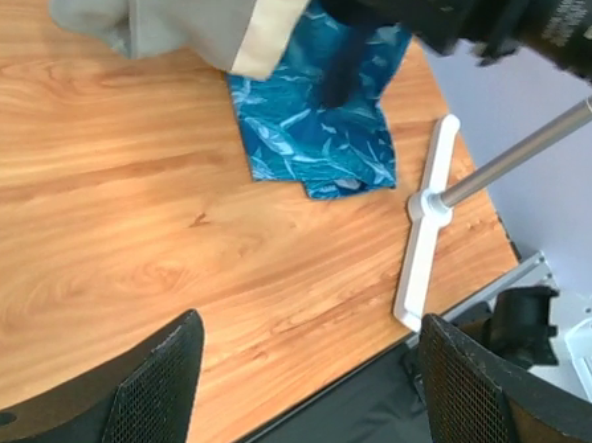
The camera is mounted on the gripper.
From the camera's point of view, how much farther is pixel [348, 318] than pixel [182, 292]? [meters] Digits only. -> 0.100
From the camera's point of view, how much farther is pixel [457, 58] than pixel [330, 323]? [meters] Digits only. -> 0.304
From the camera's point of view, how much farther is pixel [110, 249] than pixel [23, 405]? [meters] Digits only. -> 0.374
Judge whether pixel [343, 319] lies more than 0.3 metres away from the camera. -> Yes
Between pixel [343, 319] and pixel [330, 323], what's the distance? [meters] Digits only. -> 0.021
